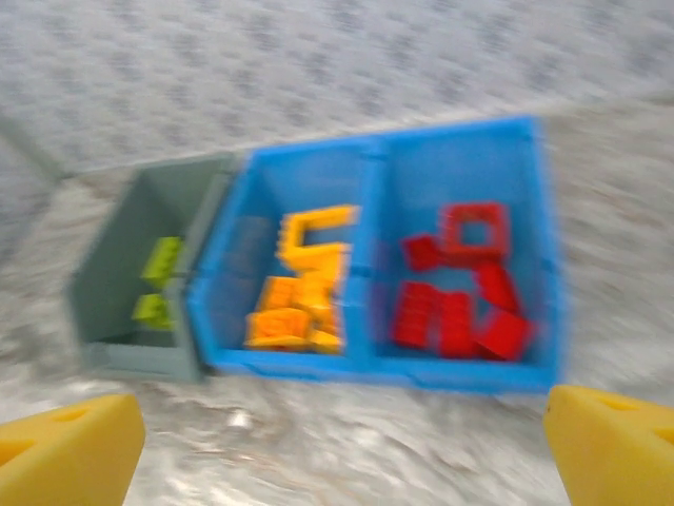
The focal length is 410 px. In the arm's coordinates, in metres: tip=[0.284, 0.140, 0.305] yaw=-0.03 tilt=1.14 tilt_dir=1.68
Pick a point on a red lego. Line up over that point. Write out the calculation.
Red lego: at (422, 252)
Spot straight below the gripper: below the picture
Gap right in the picture ≈ 0.012 m
Gap up in the picture ≈ 0.242 m
Picture right, in the arm's axes = (cos(yaw), sin(yaw)) = (cos(-0.03), sin(-0.03)) = (1.000, -0.030)
Picture up, in the arm's axes = (-sin(yaw), cos(yaw)) = (0.030, 1.000)
Move = gap right × picture right + gap up × picture up = 0.012 × (1.000, -0.030) + 0.242 × (0.030, 1.000) = (0.019, 0.242) m
Target = tip + move = (0.284, 0.140) + (0.019, 0.242) = (0.303, 0.382) m
Length of the move = √(0.019² + 0.242²) = 0.243 m
Lined up to begin with (within 0.02 m)? 0.243 ≥ 0.02, so no
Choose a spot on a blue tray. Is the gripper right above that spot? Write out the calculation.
Blue tray: at (401, 176)
Spot straight below the gripper: below the picture
Gap right in the picture ≈ 0.006 m
Gap up in the picture ≈ 0.316 m
Picture right, in the arm's axes = (cos(yaw), sin(yaw)) = (cos(-0.03), sin(-0.03)) = (1.000, -0.030)
Picture up, in the arm's axes = (-sin(yaw), cos(yaw)) = (0.030, 1.000)
Move = gap right × picture right + gap up × picture up = 0.006 × (1.000, -0.030) + 0.316 × (0.030, 1.000) = (0.015, 0.316) m
Target = tip + move = (0.284, 0.140) + (0.015, 0.316) = (0.299, 0.456) m
Length of the move = √(0.015² + 0.316²) = 0.316 m
Lined up (within 0.02 m)? 0.316 ≥ 0.02, so no
